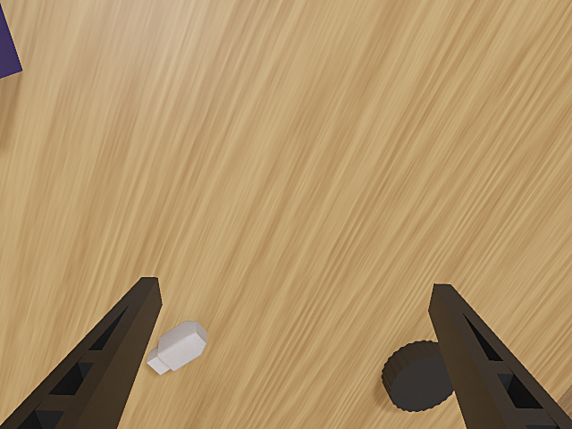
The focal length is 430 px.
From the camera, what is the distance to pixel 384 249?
273mm

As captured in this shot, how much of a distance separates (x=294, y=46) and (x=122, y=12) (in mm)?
79

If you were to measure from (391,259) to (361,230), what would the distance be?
0.104 ft

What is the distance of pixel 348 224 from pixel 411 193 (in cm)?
4.2

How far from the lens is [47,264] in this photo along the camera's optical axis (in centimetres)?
23.5

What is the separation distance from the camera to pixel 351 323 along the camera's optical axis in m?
0.294

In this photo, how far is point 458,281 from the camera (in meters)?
0.295

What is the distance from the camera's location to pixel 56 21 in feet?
0.620

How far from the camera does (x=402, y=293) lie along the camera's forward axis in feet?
0.954

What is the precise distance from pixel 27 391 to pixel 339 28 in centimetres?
28.0

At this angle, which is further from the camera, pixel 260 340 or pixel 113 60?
pixel 260 340

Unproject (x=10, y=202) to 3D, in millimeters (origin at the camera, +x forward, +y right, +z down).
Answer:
(218, -139, -6)

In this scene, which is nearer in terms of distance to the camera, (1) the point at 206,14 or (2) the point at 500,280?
(1) the point at 206,14

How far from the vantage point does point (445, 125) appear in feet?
0.802

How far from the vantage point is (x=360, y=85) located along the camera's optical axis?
226 millimetres

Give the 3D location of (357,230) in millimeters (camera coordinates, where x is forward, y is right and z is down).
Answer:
(263, 44, 10)

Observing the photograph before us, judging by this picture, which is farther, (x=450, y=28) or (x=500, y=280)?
(x=500, y=280)

